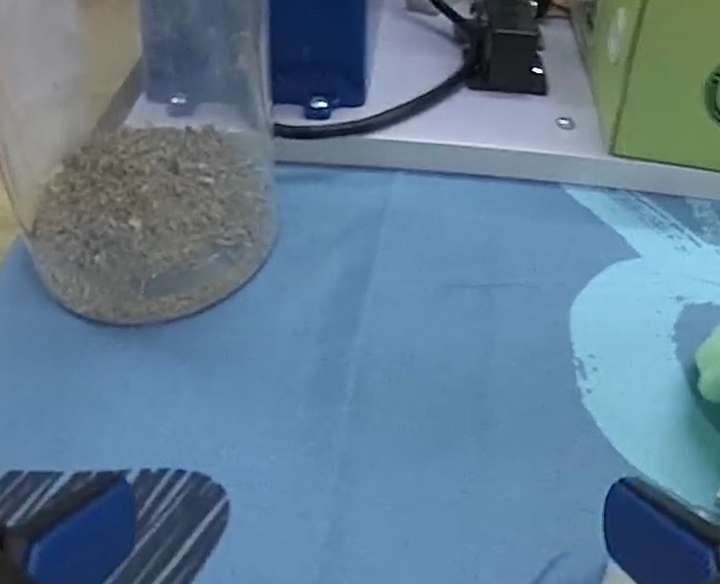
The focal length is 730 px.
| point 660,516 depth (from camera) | 0.110 meters |
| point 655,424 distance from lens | 0.212 meters |
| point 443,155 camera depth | 0.294 meters |
